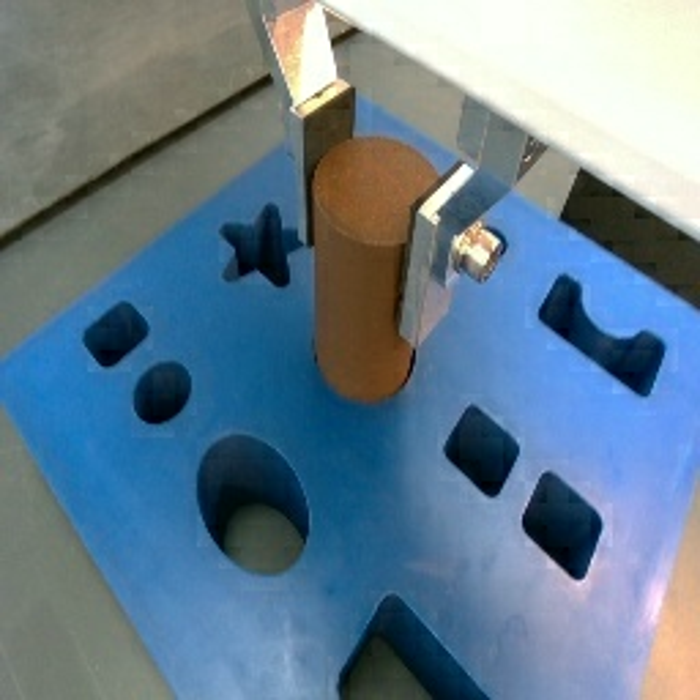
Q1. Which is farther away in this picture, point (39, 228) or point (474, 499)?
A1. point (39, 228)

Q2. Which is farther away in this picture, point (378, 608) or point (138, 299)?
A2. point (138, 299)

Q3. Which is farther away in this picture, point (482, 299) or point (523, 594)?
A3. point (482, 299)

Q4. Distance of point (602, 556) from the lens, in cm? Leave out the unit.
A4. 14.2

